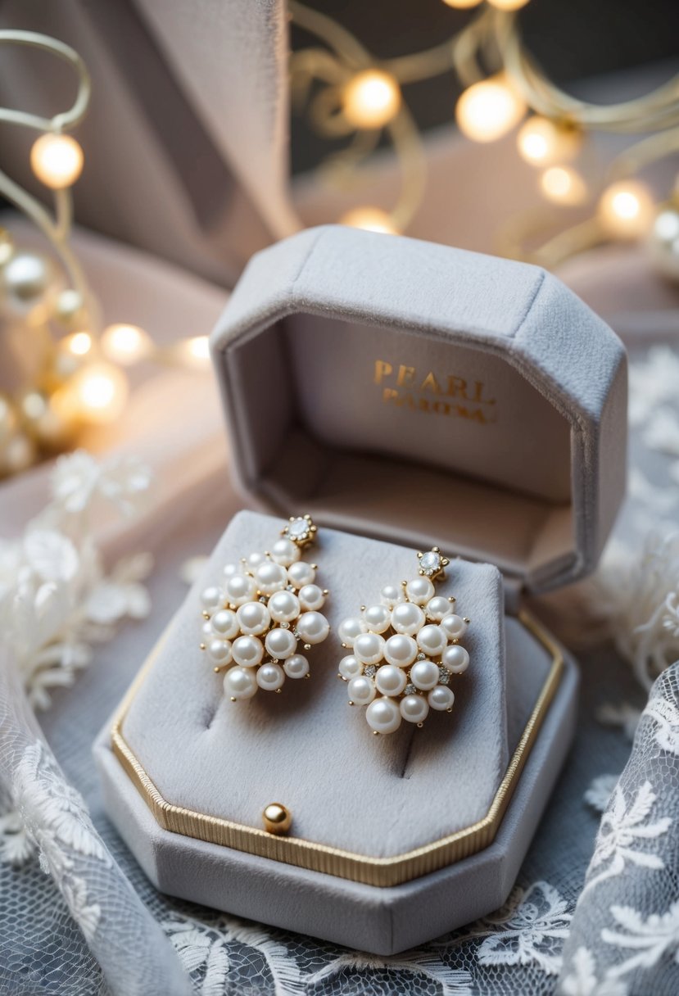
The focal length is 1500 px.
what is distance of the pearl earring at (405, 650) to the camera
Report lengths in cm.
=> 23.7
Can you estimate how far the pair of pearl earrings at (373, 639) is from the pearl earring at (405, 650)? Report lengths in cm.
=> 0.6
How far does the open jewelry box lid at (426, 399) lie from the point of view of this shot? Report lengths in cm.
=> 26.4
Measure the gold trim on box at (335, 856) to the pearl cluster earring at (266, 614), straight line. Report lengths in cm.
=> 4.0
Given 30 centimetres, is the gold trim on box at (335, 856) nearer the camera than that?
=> Yep
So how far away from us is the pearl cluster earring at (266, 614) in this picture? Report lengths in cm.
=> 24.3
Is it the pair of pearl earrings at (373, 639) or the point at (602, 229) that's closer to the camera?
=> pair of pearl earrings at (373, 639)
